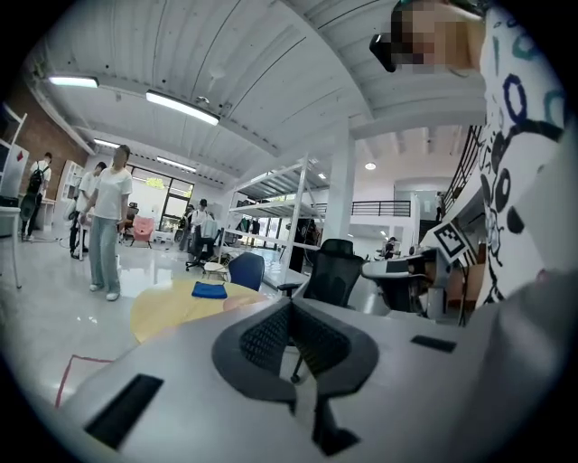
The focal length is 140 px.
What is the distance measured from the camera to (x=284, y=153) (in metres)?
2.737

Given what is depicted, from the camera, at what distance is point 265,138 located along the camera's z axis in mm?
2555

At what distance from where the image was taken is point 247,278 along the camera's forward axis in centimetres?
137.2

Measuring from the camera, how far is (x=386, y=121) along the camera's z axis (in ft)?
4.187

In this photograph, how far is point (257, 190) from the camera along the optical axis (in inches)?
103.68

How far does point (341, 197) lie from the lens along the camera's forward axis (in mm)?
1546

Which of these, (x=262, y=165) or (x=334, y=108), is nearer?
(x=334, y=108)

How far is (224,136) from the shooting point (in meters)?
2.591

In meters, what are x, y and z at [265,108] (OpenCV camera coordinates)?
(-0.359, -2.001, 1.759)

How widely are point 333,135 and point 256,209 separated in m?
1.747

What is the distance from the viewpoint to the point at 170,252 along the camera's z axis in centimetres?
348.7

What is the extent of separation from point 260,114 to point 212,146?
74.74 inches

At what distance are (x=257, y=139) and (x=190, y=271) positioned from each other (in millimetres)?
3209

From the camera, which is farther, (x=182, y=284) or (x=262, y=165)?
(x=262, y=165)

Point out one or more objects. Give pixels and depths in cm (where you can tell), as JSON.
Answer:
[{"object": "sponge", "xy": [209, 290], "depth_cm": 56.7}, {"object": "table", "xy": [167, 312]}]

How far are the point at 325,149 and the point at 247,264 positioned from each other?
7.081 feet

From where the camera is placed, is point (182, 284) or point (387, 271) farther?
point (182, 284)

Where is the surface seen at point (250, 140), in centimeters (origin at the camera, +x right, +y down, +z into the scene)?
(-75.1, -181.6, 239.4)
